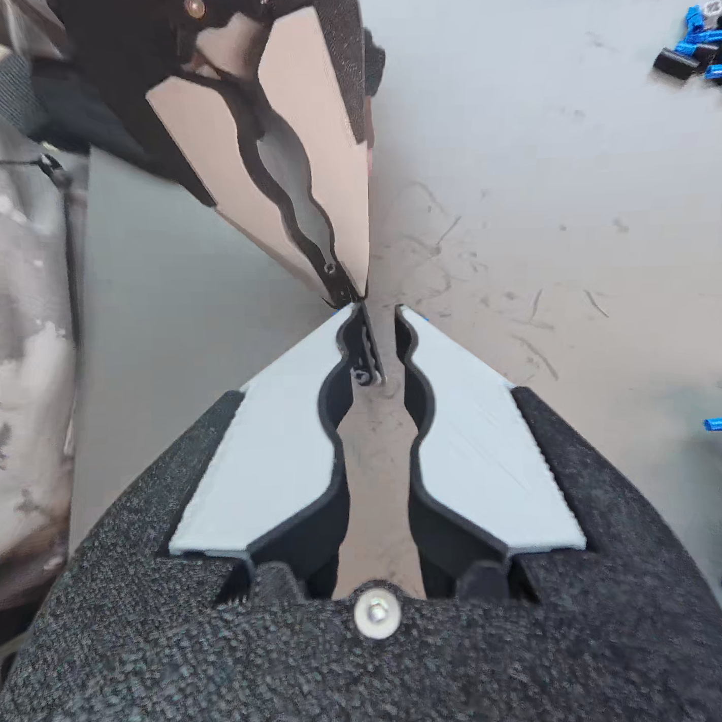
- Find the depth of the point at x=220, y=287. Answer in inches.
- 9.5 inches.
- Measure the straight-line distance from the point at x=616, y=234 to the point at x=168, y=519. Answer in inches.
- 7.7 inches.
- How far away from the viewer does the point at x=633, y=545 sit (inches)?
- 2.5 inches.
